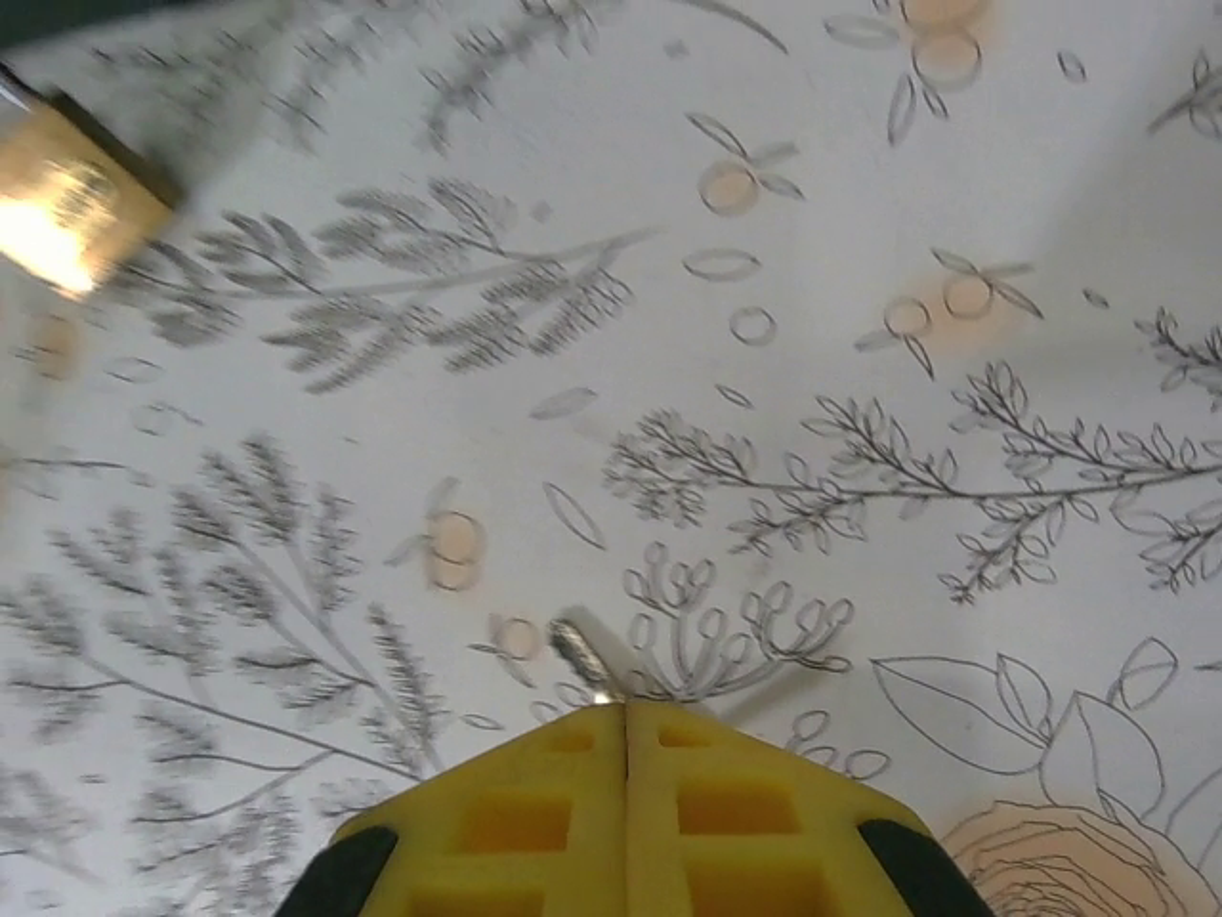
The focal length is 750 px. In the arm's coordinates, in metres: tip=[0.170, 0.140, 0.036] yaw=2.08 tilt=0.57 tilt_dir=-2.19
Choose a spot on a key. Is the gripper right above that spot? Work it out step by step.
Key: at (577, 654)
Where the gripper would land: (668, 693)
Error right in the picture ≈ -0.015 m
Error up in the picture ≈ 0.006 m
Picture right, in the arm's axes = (cos(yaw), sin(yaw)) = (cos(2.08), sin(2.08)) = (-0.487, 0.873)
Picture up, in the arm's axes = (-sin(yaw), cos(yaw)) = (-0.873, -0.487)
Move = error right · picture right + error up · picture up = -0.015 · (-0.487, 0.873) + 0.006 · (-0.873, -0.487) = (0.002, -0.016) m
Target = tip + move = (0.170, 0.140) + (0.002, -0.016) = (0.172, 0.124) m
Length of the move = √(0.002² + (-0.016)²) = 0.016 m
Lined up (within 0.02 m)? 0.016 < 0.02, so yes
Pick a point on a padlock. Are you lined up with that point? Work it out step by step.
Padlock: at (58, 201)
Where the gripper would land: (668, 693)
Error right in the picture ≈ -0.103 m
Error up in the picture ≈ 0.085 m
Picture right, in the arm's axes = (cos(yaw), sin(yaw)) = (cos(2.08), sin(2.08)) = (-0.487, 0.873)
Picture up, in the arm's axes = (-sin(yaw), cos(yaw)) = (-0.873, -0.487)
Move = error right · picture right + error up · picture up = -0.103 · (-0.487, 0.873) + 0.085 · (-0.873, -0.487) = (-0.024, -0.131) m
Target = tip + move = (0.170, 0.140) + (-0.024, -0.131) = (0.146, 0.009) m
Length of the move = √((-0.024)² + (-0.131)²) = 0.133 m
Lined up (within 0.02 m)? 0.133 ≥ 0.02, so no
